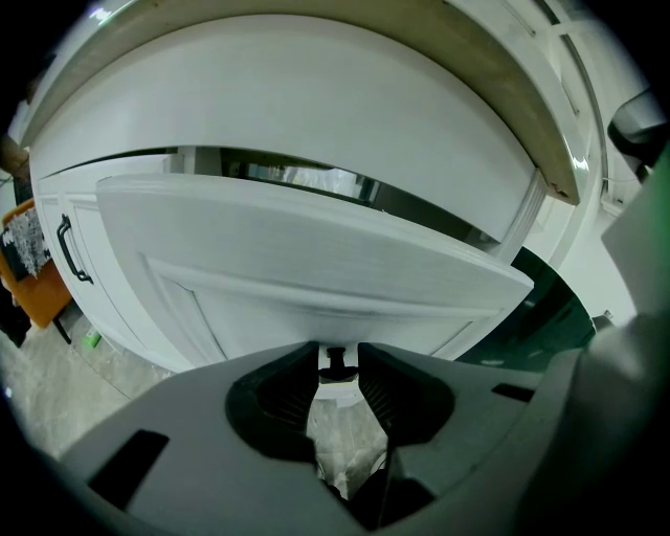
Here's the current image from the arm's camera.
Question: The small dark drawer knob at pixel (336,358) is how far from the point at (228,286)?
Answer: approximately 83 mm

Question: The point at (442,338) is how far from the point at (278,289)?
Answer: approximately 137 mm

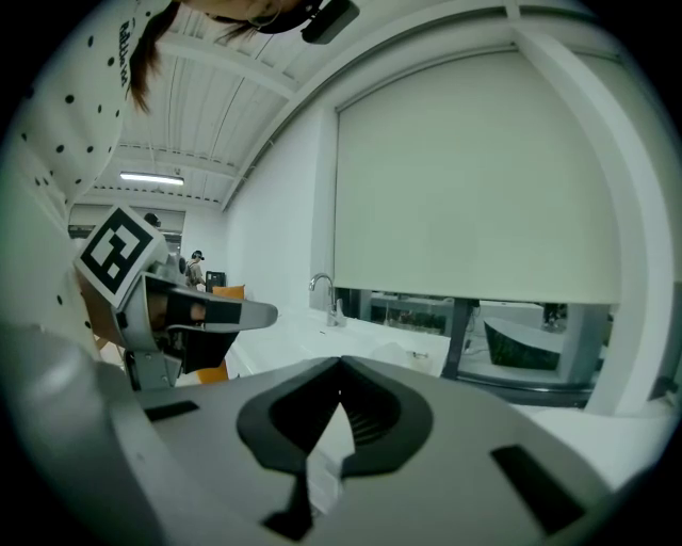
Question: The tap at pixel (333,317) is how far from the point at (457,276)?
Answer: approximately 592 mm

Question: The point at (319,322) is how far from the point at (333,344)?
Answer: approximately 182 mm

